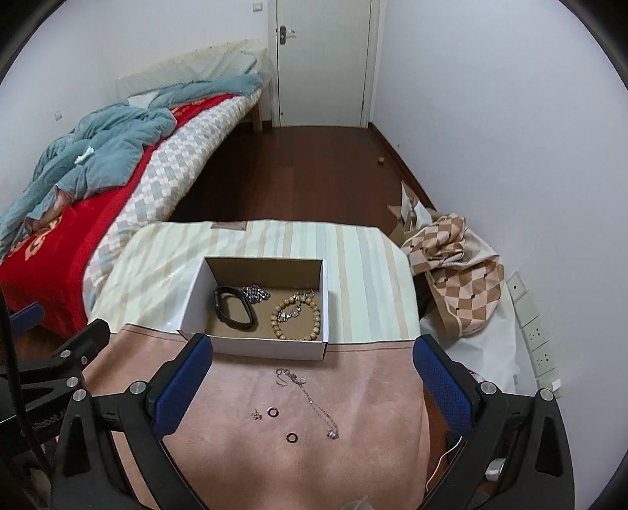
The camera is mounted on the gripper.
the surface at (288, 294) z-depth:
0.376 m.
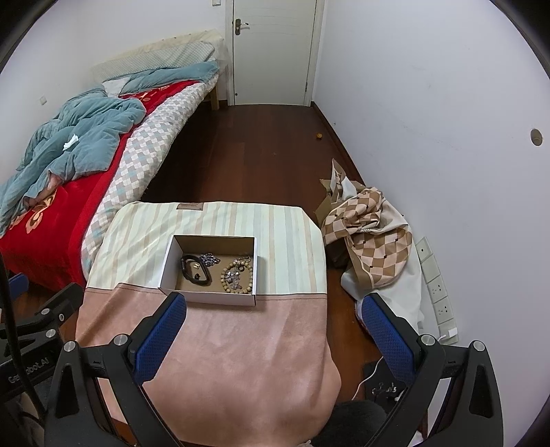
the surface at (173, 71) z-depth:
1.305 m.
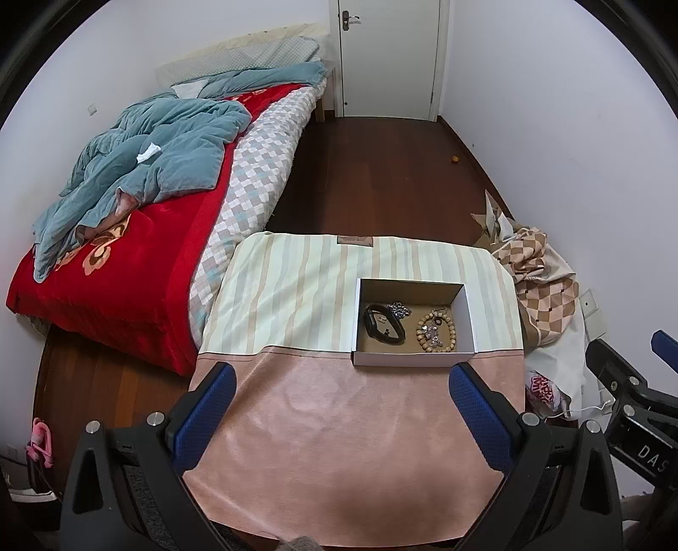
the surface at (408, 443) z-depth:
0.330 m.
